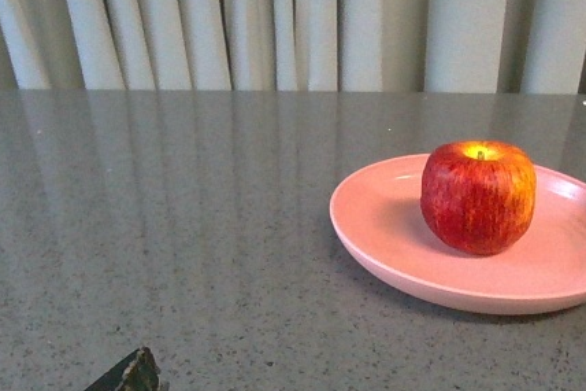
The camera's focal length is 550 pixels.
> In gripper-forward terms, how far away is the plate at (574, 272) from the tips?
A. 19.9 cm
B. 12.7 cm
A
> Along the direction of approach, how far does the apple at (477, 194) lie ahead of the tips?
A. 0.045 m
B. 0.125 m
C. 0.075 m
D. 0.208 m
D
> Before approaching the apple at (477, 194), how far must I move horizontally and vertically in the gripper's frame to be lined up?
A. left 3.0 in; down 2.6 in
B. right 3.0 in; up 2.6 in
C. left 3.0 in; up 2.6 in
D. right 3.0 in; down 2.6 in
D
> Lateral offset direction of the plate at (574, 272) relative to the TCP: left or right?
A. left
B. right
B
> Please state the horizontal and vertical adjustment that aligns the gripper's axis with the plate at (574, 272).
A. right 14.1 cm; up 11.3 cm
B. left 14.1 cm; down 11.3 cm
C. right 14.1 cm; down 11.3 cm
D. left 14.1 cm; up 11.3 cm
C
